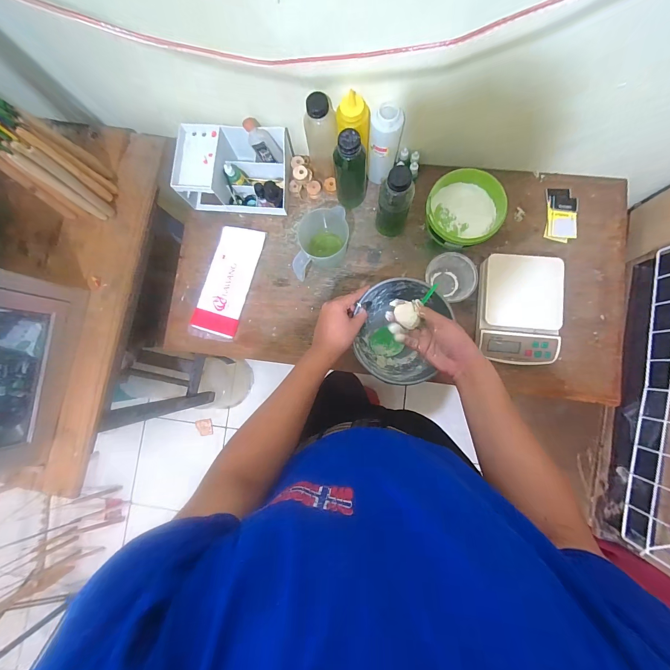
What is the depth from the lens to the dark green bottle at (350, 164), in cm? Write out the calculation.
Edges: (347, 128), (354, 208)
True span across the line of sight ≈ 16.5 cm
Span in pixels = √((354 − 347)² + (208 − 128)²) = 80 px
Focal length ≈ 310 px
Depth = focal length × true span / span in pixels = 310 × 16.5 / 80 = 63.9 cm
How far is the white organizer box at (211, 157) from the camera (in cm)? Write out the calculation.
Edges: (171, 169), (289, 169)
True span across the line of sight ≈ 26.6 cm
Span in pixels = 289 − 171 = 118 px
Depth = focal length × true span / span in pixels = 310 × 26.6 / 118 = 69.9 cm
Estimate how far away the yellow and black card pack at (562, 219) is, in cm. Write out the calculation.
Edges: (563, 189), (560, 242)
True span across the line of sight ≈ 11.8 cm
Span in pixels = √((563 − 560)² + (242 − 189)²) = 53 px
Depth = focal length × true span / span in pixels = 310 × 11.8 / 53 = 69.0 cm
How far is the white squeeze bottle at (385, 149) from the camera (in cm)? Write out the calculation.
Edges: (387, 102), (381, 183)
True span across the line of sight ≈ 16.4 cm
Span in pixels = √((387 − 381)² + (183 − 102)²) = 81 px
Depth = focal length × true span / span in pixels = 310 × 16.4 / 81 = 62.8 cm
